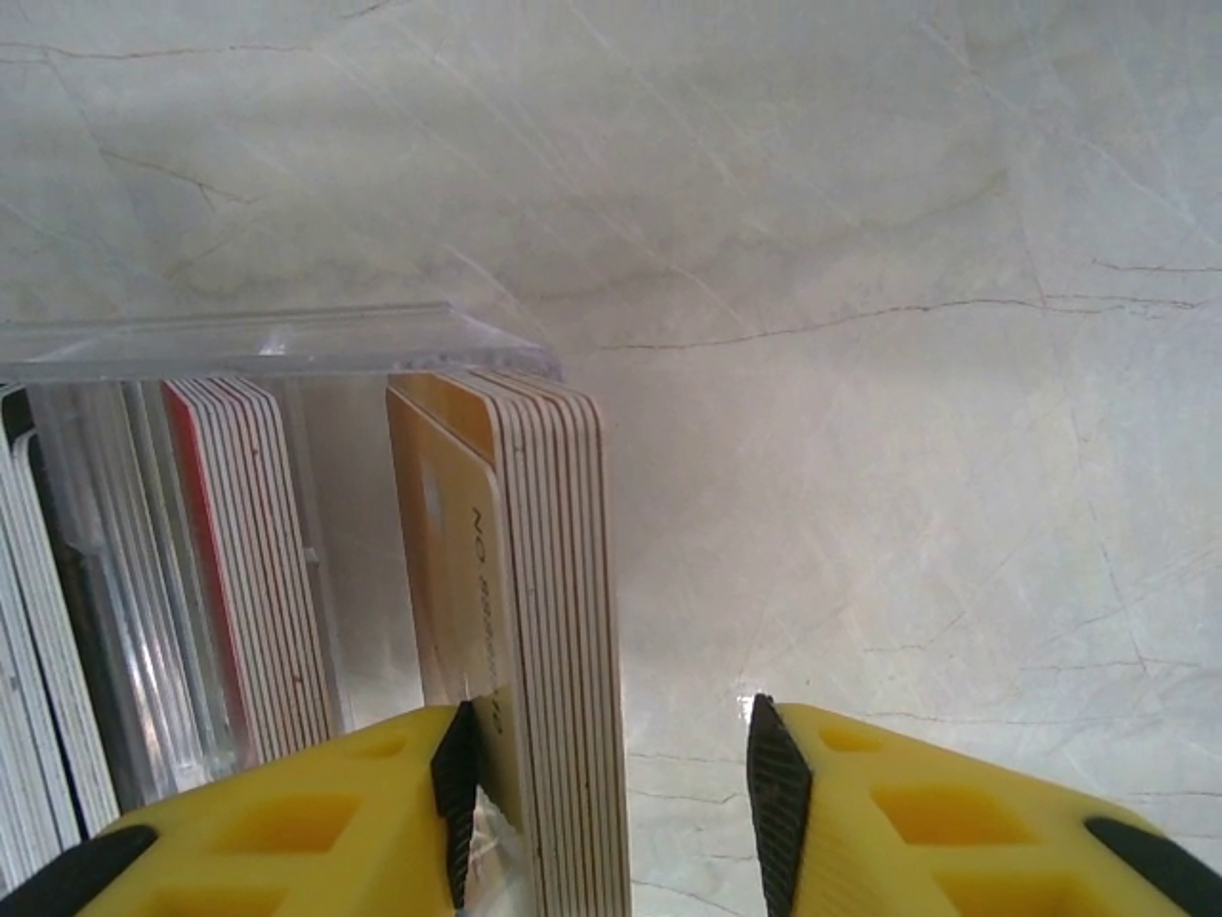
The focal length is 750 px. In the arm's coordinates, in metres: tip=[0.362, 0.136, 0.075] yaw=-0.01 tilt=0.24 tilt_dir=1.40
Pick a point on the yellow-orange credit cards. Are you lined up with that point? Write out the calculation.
Yellow-orange credit cards: at (545, 574)
Where the gripper would land: (614, 744)
Error right in the image ≈ -0.007 m
Error up in the image ≈ 0.026 m
Image right, in the arm's axes = (cos(yaw), sin(yaw)) = (cos(-0.01), sin(-0.01)) = (1.000, -0.010)
Image up, in the arm's axes = (-sin(yaw), cos(yaw)) = (0.010, 1.000)
Move = error right × image right + error up × image up = -0.007 × (1.000, -0.010) + 0.026 × (0.010, 1.000) = (-0.007, 0.026) m
Goal = tip + move = (0.362, 0.136) + (-0.007, 0.026) = (0.355, 0.162) m
Distance to move = √((-0.007)² + 0.026²) = 0.027 m
Lined up (within 0.02 m)? 0.027 ≥ 0.02, so no
